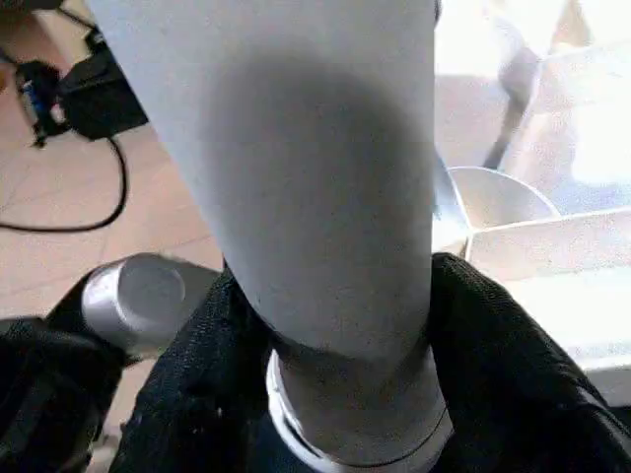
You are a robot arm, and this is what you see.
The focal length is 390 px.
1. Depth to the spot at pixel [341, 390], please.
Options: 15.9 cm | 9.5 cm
9.5 cm
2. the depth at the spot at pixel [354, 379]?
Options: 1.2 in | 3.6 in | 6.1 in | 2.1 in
3.6 in
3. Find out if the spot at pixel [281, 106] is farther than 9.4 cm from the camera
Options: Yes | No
No
